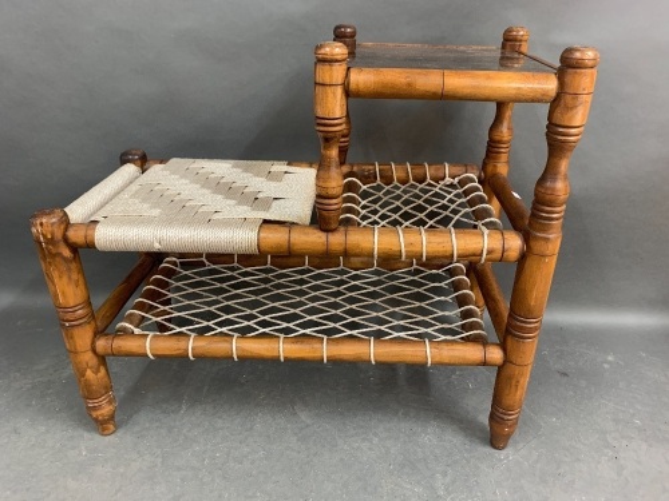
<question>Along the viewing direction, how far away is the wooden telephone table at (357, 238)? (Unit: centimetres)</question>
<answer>~151.2 centimetres</answer>
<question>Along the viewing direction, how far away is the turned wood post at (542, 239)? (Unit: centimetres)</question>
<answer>~149.1 centimetres</answer>
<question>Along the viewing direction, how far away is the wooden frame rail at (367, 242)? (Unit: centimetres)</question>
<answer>~151.1 centimetres</answer>
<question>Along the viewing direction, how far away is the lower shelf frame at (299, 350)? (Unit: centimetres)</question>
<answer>~159.6 centimetres</answer>
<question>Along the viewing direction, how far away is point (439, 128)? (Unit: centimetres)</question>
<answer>~200.6 centimetres</answer>
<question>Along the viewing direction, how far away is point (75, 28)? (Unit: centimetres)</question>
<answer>~192.0 centimetres</answer>
